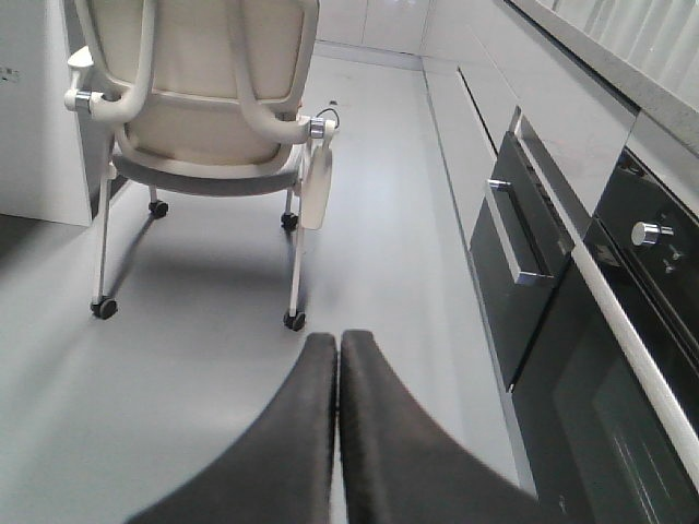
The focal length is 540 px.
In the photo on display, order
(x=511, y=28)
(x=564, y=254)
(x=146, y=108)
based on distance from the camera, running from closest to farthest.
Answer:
(x=564, y=254), (x=146, y=108), (x=511, y=28)

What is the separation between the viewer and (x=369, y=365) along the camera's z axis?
0.329 feet

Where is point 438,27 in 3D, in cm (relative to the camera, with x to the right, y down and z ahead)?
(59.7, -124.4, 319.5)

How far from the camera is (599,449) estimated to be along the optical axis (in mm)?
802

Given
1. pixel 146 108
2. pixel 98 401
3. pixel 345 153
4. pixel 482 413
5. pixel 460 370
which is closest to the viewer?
pixel 146 108

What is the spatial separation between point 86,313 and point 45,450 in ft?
1.318

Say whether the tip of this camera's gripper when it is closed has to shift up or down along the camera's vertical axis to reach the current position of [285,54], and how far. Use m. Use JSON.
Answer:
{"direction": "up", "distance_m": 0.385}

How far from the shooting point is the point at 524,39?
55.90 inches

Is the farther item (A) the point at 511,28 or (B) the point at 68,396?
(A) the point at 511,28

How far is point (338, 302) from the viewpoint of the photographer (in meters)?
1.559

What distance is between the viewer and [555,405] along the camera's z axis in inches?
38.29

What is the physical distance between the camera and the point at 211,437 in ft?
3.747

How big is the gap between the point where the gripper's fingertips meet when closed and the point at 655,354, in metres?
0.678

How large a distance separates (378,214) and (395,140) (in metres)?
0.765

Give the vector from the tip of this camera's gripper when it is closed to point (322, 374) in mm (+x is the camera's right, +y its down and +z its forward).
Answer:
(-3, -6, -25)

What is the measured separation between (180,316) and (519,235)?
2.882 ft

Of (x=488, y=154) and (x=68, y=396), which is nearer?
(x=68, y=396)

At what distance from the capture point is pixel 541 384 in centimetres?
104.3

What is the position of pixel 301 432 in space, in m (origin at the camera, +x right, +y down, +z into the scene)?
(-0.005, 0.028, 0.077)

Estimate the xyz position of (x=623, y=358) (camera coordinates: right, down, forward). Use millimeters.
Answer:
(394, 166, 750)

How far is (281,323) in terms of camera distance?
4.780 ft

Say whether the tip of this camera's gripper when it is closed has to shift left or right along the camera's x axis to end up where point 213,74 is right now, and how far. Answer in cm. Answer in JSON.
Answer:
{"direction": "left", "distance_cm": 23.7}

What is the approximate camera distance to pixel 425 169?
2414mm

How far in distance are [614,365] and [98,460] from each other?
3.106 ft

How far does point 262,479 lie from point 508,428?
1.304m

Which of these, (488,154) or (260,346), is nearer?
(260,346)

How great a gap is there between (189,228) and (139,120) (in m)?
0.680
